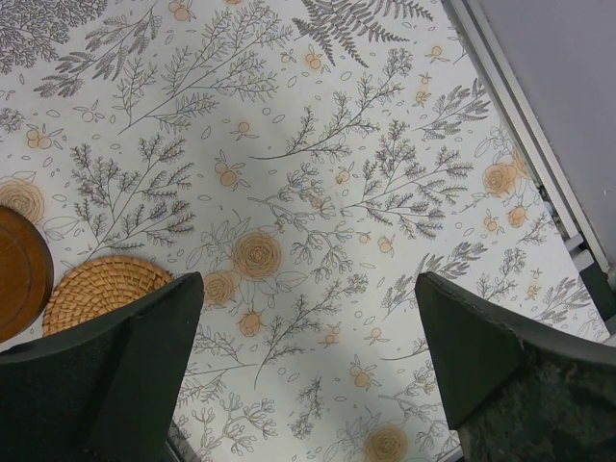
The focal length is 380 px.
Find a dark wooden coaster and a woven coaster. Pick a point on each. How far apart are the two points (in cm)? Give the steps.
Dark wooden coaster: pixel (26, 267), depth ≈ 27.2 cm
Woven coaster: pixel (108, 283), depth ≈ 28.4 cm
Difference in the image plane ≈ 5.6 cm
Depth difference = 28.4 - 27.2 = 1.2 cm
Straight-line distance = sqrt(difference in the image plane^2 + depth difference^2) = sqrt(5.6^2 + 1.2^2) = 5.7 cm
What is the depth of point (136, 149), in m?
0.288
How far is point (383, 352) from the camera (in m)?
0.324
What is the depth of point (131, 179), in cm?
28.8
